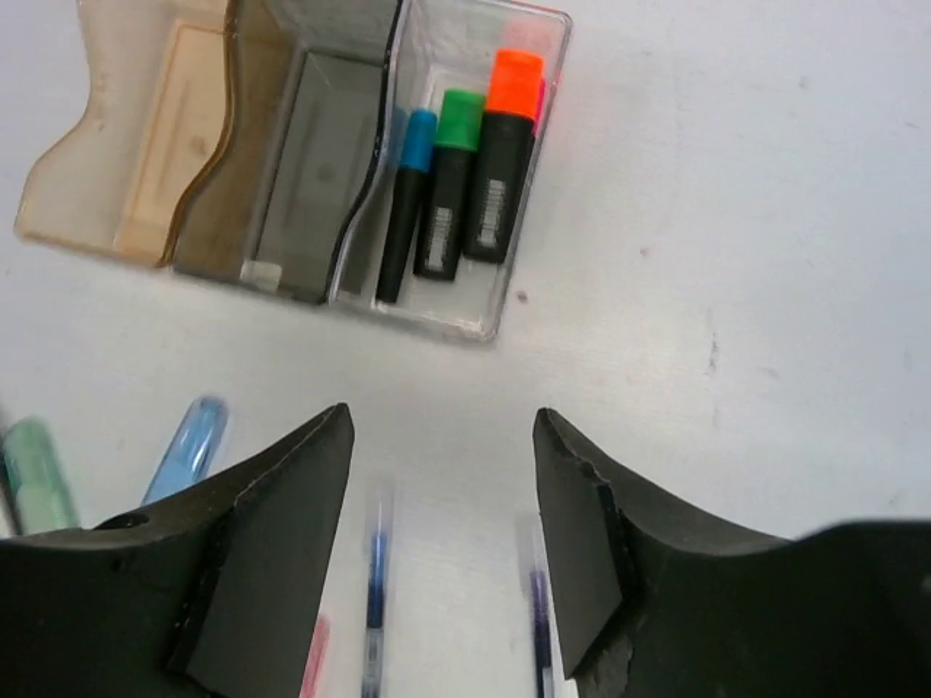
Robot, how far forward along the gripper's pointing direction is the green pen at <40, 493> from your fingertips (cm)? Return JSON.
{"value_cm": 6.2}
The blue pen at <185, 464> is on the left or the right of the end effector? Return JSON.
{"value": "left"}
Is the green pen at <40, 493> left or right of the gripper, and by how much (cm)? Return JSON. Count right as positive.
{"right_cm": -24.2}
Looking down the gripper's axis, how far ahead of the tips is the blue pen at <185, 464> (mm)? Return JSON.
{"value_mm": 73}
